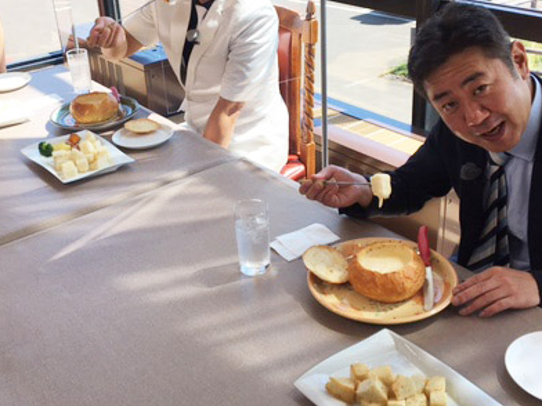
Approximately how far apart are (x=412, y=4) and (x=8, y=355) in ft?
7.20

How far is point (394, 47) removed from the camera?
118 inches

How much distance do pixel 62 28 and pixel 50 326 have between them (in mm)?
2487

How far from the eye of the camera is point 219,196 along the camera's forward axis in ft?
5.23

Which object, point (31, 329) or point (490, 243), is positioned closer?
point (31, 329)

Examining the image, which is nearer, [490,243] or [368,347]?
[368,347]

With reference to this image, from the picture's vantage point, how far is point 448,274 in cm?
123

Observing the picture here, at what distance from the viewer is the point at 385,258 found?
4.08 ft

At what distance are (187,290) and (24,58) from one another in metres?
4.08

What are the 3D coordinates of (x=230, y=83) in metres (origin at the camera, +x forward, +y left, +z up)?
(2.14, 0.13, 0.39)

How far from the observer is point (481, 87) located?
1.22 meters

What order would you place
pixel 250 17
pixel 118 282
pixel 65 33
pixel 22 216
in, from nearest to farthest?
pixel 118 282
pixel 22 216
pixel 250 17
pixel 65 33

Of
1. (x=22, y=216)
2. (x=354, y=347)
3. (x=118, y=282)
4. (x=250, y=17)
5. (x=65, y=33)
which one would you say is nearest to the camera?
(x=354, y=347)

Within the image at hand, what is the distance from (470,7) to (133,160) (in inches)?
37.0

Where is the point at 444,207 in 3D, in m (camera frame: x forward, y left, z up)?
(1.65, -0.42, -0.01)

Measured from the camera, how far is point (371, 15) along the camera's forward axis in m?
2.98

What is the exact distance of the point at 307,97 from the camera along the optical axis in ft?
7.87

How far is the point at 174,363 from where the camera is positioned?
1073mm

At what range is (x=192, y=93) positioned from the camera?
2344 millimetres

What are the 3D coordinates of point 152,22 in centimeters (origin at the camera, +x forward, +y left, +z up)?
(248, 45, 68)

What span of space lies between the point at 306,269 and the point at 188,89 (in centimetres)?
124

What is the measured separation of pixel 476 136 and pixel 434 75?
143mm

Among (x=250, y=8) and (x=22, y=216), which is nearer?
(x=22, y=216)
